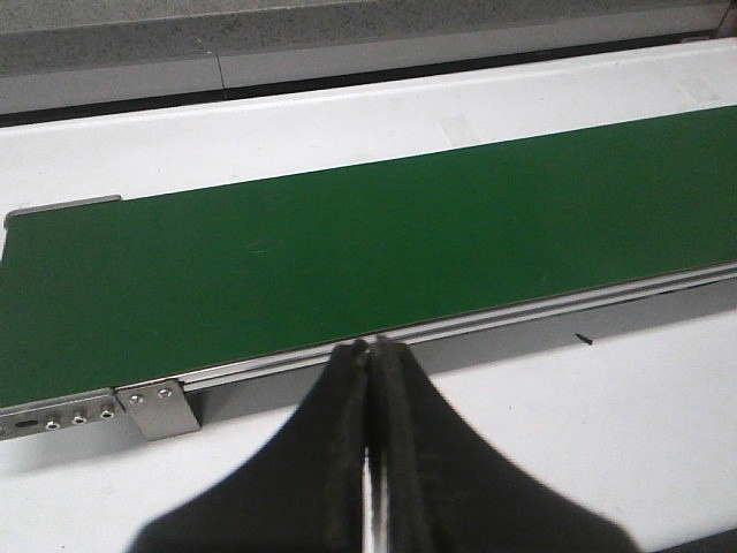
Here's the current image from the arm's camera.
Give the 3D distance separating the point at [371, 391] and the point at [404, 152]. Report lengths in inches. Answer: 18 inches or so.
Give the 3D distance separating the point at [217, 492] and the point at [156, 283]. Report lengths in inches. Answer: 13 inches or so.
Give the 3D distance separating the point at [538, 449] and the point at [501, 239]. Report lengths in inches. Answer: 6 inches or so.
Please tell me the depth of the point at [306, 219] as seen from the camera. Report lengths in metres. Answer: 0.40 metres or so.
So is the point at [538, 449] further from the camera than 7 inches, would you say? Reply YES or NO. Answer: YES.
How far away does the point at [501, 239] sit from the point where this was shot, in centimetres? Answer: 39 centimetres, roughly.
